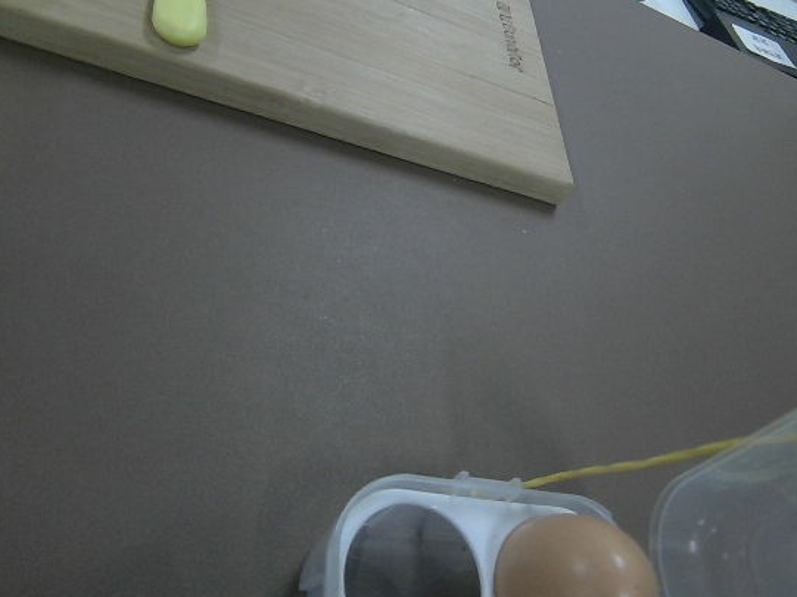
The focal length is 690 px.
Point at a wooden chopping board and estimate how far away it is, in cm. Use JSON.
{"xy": [380, 33], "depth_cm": 36.1}
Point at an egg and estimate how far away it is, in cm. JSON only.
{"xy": [567, 560], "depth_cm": 18.4}
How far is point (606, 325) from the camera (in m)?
0.328
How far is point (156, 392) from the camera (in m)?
0.217
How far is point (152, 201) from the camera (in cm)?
25.8
